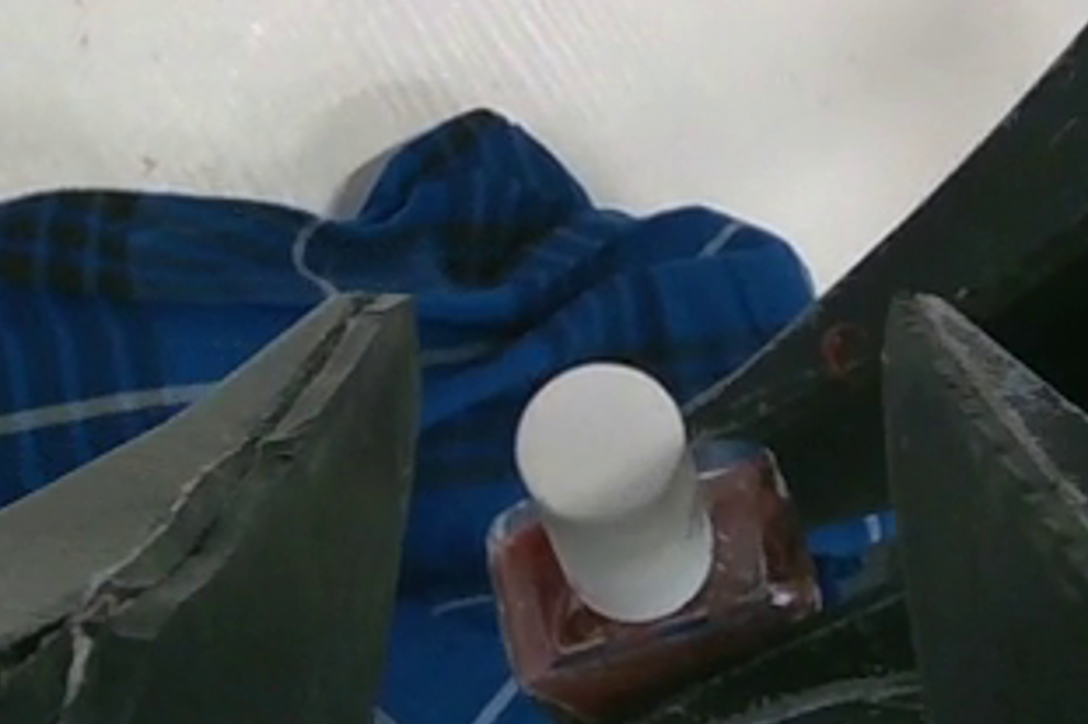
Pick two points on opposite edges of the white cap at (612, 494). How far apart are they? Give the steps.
True size ≈ 1.5 cm
Endpoints: (542, 514), (693, 471)
Size in pixels = √((693 − 542)² + (514 − 471)²) = 157 px
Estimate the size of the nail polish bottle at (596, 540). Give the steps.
True size ≈ 3.4 cm
Endpoints: (493, 590), (771, 456)
Size in pixels = √((771 − 493)² + (590 − 456)²) = 309 px
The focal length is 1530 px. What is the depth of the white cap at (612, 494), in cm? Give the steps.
Distance = focal length × true size ÷ size in pixels = 1530 × 1.5 ÷ 157 = 14.6 cm
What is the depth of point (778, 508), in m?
0.171
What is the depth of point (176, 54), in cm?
37.8
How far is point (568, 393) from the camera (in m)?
0.145
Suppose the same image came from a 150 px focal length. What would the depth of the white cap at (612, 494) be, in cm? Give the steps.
Distance = focal length × true size ÷ size in pixels = 150 × 1.5 ÷ 157 = 1.4 cm
